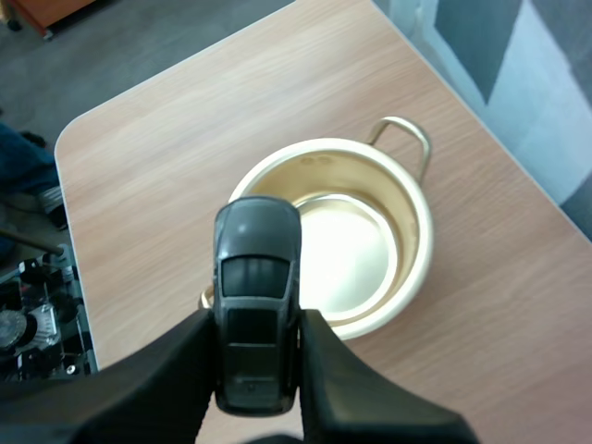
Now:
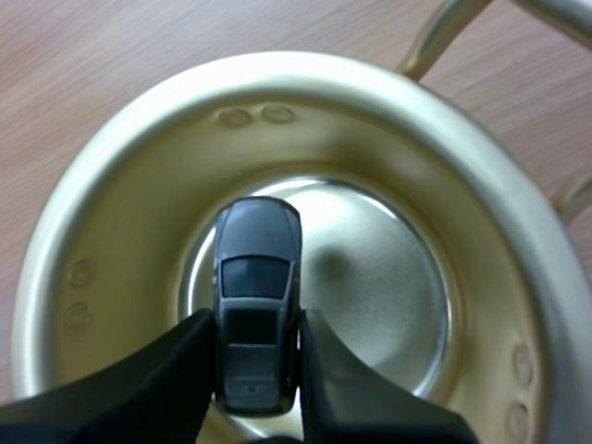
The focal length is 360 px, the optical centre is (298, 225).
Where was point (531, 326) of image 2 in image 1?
[412, 209]
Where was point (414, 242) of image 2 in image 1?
[378, 216]
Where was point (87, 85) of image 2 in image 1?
[212, 161]
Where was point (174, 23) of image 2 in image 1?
[259, 134]
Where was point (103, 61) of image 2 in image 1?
[221, 150]
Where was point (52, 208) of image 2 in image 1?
[237, 192]
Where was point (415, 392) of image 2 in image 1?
[385, 280]
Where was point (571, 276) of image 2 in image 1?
[418, 190]
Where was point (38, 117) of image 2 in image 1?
[182, 176]
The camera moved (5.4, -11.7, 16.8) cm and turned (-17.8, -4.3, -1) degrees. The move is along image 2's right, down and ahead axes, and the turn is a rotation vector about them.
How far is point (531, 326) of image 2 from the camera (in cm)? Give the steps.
In image 1: (412, 209)
Lens distortion: small
Without the rotation = (412, 209) rotated by (17.8, 4.3, 1) degrees = (453, 92)
Disparity in y = 92 - 326 = -234 px
Pixels from centre = 92 - 225 = -133 px
Depth = (focal length * move down - pixels from centre * move ahead) / disparity = (360 * (-11.7) - (-133) * 16.8) / (-234) = (-4212 - (-2234.4)) / (-234) = -1977.6 / (-234) = 8.5 cm
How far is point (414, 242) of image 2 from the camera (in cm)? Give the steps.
In image 1: (378, 216)
Lens distortion: small
Without the rotation = (378, 216) rotated by (17.8, 4.3, 1) degrees = (414, 100)
Disparity in y = 100 - 242 = -142 px
Pixels from centre = 100 - 225 = -125 px
Depth = (focal length * move down - pixels from centre * move ahead) / disparity = (360 * (-11.7) - (-125) * 16.8) / (-142) = (-4212 - (-2100)) / (-142) = -2112 / (-142) = 14.9 cm
